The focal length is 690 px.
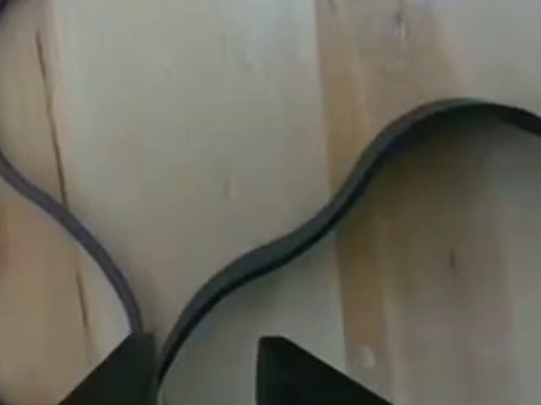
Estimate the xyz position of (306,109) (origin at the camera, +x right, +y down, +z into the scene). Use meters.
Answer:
(0.005, -0.015, 0.117)

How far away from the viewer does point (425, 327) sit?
0.123 metres

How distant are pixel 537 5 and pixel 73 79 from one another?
7.4 centimetres

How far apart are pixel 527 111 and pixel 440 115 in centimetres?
1.3

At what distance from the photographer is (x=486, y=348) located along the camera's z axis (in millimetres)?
124

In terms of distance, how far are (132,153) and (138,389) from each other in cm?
4.8

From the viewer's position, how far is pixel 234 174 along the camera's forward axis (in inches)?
4.67

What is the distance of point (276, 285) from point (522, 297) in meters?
0.040

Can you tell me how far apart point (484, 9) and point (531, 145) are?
23mm

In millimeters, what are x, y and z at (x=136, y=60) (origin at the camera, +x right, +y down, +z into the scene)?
(-23, -24, 115)

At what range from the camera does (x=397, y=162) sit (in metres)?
0.118

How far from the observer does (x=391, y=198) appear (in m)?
0.119

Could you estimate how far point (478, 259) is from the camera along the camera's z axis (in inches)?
4.76

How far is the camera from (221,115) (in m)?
0.117

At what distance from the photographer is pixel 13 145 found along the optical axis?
0.117 metres

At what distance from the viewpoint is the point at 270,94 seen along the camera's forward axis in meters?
0.117

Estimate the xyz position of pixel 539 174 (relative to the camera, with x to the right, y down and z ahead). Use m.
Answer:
(0.042, -0.004, 0.119)

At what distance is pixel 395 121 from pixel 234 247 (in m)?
0.034
